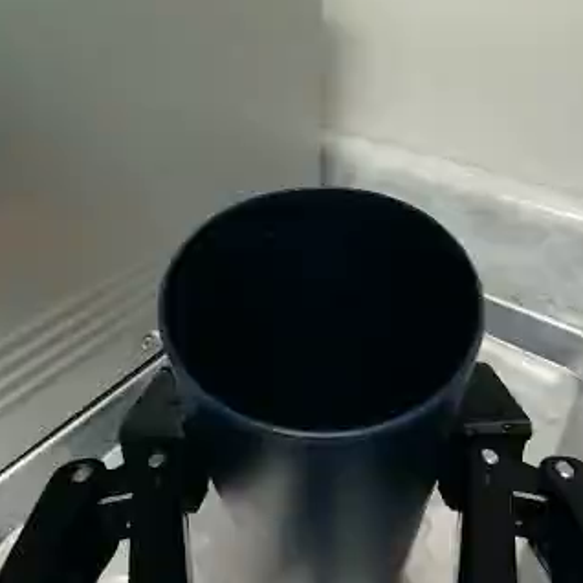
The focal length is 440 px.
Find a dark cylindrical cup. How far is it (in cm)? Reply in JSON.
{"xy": [321, 308], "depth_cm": 16.1}
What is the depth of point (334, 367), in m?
0.173
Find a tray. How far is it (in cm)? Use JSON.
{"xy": [556, 369], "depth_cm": 29.3}
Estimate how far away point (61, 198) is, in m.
0.188
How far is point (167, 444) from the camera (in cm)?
12.4
